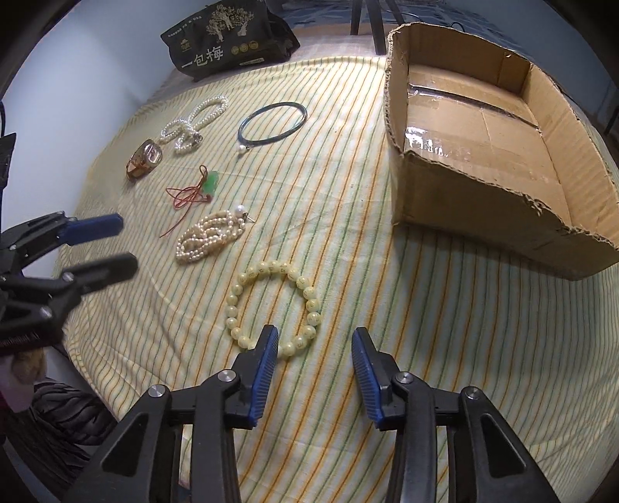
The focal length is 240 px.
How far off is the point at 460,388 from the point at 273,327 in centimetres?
10.8

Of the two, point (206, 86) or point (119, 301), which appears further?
point (206, 86)

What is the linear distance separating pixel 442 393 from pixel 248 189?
0.181 m

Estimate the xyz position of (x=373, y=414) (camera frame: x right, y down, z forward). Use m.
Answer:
(0.021, 0.050, 0.069)

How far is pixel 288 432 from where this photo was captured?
115mm

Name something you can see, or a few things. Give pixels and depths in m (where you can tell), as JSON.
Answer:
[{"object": "brown watch", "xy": [145, 161], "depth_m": 0.220}, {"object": "white pearl rope", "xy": [193, 123]}, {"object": "black printed bag", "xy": [227, 38]}, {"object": "bundled pearl strand", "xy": [210, 235]}, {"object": "cream bead bracelet", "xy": [272, 305]}, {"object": "dark hoop necklace", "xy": [272, 117]}]

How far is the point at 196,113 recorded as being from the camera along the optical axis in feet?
0.826

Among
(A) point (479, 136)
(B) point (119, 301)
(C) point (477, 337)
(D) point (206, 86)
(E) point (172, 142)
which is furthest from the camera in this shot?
(D) point (206, 86)

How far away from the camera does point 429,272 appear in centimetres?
12.4

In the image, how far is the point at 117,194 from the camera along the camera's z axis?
0.794 feet

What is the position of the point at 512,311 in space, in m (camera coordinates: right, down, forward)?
(0.120, 0.025, 0.103)

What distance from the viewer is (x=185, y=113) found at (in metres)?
0.265

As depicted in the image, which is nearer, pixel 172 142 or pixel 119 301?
pixel 119 301

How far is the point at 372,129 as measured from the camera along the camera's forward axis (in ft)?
0.546

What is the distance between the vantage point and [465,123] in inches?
5.69

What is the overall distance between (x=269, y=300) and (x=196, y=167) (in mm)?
163

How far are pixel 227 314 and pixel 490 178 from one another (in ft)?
0.668

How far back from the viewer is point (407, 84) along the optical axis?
6.62 inches
